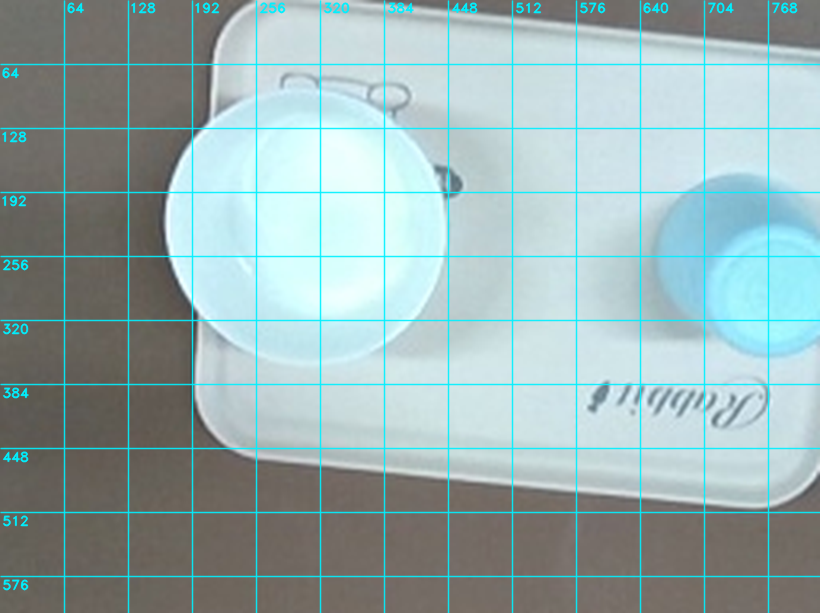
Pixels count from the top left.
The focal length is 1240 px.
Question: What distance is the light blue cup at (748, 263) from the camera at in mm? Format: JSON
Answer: {"answer_mm": 489}

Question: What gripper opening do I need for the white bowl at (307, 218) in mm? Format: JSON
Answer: {"answer_mm": 120}

